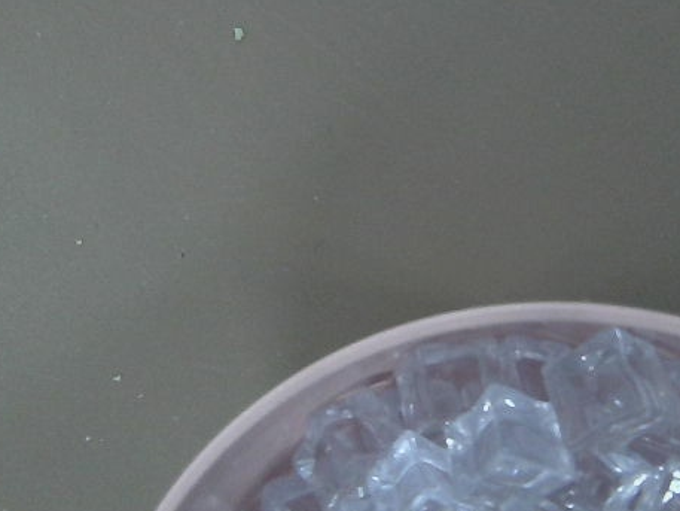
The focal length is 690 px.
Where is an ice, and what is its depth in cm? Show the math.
Location: (613, 394)
Edges: (557, 411), (666, 371)
Span in the image = sqrt((666 - 557)^2 + (411 - 371)^2) = 116 px
True span ≈ 2.9 cm
Depth = focal length * true span / span in the image = 690 * 2.9 / 116 = 17.2 cm
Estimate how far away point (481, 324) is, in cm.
18.4
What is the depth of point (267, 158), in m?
0.239
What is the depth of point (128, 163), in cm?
24.5
